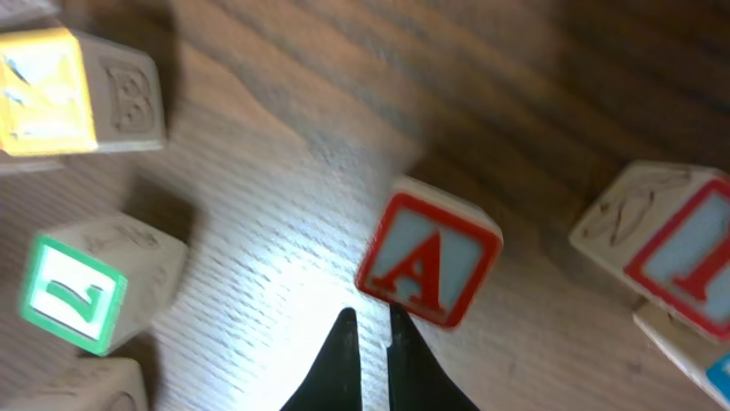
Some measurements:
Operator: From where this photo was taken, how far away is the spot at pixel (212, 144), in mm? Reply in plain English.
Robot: I'd estimate 126 millimetres.
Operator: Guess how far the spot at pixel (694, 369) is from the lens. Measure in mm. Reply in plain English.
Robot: Around 89 millimetres.
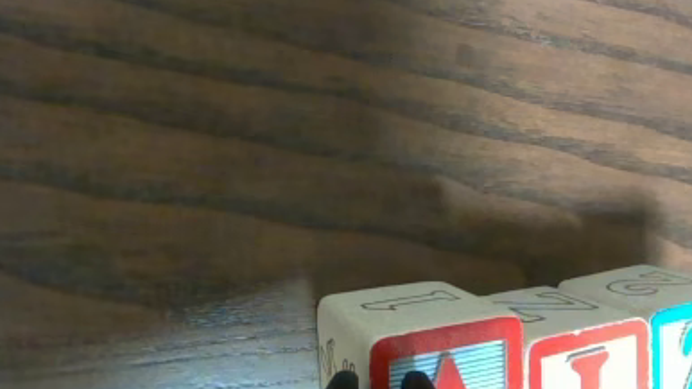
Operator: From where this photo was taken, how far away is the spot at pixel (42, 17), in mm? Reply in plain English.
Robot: I'd estimate 101 millimetres.
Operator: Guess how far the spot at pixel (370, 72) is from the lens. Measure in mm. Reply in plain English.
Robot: Around 121 millimetres.
